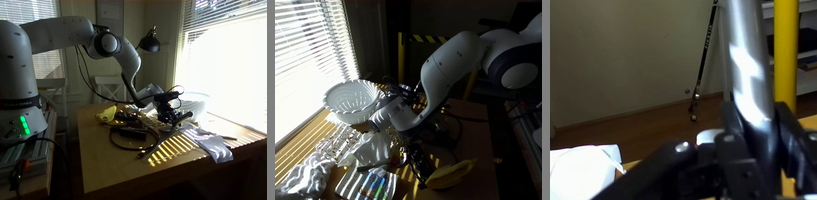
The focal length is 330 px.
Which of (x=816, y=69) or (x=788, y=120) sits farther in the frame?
(x=816, y=69)

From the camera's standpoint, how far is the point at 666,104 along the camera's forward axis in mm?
2061

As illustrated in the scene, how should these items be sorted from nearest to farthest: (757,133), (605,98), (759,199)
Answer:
(759,199), (757,133), (605,98)

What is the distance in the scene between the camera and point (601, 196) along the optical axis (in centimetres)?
9.8

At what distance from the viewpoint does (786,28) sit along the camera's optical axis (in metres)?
0.834

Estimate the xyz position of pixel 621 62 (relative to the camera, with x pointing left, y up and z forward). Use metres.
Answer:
(0.347, 0.213, 1.872)

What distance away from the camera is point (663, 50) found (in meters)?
1.887

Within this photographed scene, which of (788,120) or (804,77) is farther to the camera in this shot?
(804,77)

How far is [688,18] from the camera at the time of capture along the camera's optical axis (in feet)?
5.987

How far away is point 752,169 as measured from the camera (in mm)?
101

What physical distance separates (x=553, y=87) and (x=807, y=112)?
4.588ft

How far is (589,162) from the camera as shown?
0.976 ft

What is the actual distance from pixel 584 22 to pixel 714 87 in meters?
0.845

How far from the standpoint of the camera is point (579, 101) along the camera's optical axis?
6.364 feet

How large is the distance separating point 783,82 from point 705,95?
1.189 metres

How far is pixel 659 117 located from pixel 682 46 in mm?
438

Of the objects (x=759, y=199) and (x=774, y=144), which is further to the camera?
(x=774, y=144)

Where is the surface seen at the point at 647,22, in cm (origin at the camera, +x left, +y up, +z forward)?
(19.3, 42.1, 179.1)

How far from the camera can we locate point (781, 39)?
0.855 meters

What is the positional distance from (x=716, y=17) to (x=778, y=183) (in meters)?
1.670

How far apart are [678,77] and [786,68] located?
1148 mm

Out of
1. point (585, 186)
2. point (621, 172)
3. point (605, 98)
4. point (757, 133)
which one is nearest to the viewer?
point (757, 133)

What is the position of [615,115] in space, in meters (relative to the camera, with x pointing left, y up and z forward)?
(0.406, -0.093, 2.018)
